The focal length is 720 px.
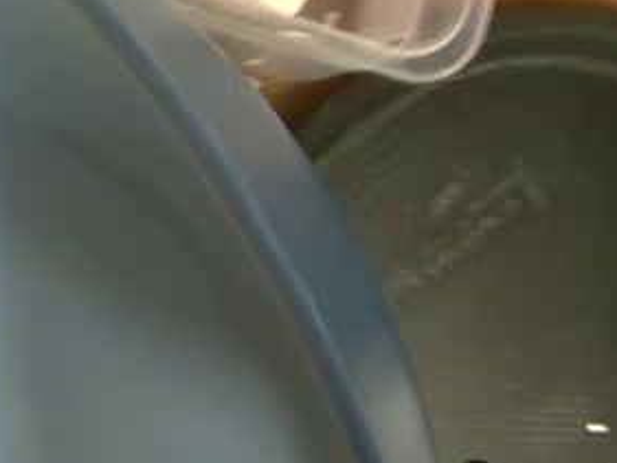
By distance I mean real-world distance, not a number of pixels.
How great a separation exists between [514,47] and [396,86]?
0.058m

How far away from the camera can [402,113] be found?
28.4 cm

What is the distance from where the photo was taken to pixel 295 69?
27.6 cm

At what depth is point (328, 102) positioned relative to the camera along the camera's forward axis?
27.7 centimetres

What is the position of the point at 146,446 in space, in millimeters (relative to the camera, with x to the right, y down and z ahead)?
(-28, 38, 130)

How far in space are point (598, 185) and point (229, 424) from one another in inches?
9.56

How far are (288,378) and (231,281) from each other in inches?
0.69

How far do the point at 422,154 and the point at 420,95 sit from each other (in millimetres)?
24

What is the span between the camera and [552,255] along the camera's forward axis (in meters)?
0.306

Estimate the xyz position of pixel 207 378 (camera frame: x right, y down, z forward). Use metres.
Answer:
(-0.016, 0.024, 0.122)

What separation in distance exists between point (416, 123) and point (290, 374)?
190 millimetres

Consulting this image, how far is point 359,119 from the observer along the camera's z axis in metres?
0.279

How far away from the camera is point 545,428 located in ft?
1.024

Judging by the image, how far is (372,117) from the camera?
0.920 ft

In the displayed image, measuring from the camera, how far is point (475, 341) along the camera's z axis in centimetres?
29.9

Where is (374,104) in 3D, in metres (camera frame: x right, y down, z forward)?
(0.027, -0.050, 0.280)

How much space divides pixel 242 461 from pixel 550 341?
0.728ft

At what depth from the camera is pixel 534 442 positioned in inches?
12.25
